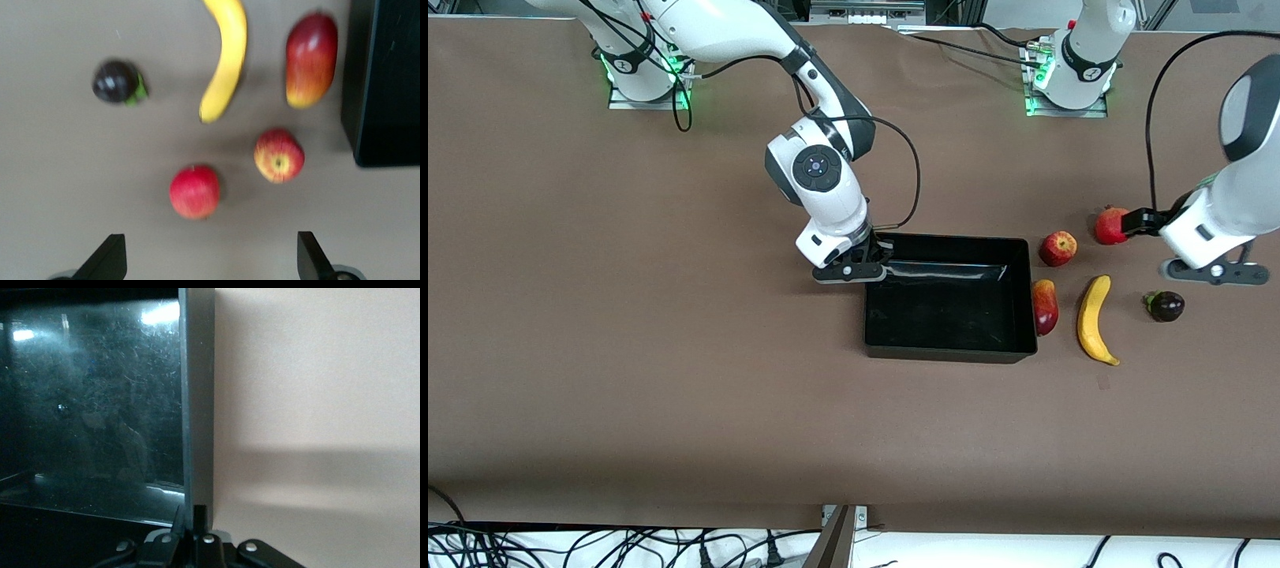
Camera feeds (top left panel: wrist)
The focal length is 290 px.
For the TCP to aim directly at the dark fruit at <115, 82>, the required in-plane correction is 14.1 centimetres to the left and 10.4 centimetres up.
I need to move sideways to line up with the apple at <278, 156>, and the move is 7.3 centimetres to the right.
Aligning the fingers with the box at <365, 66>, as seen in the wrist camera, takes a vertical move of 11.5 centimetres up.
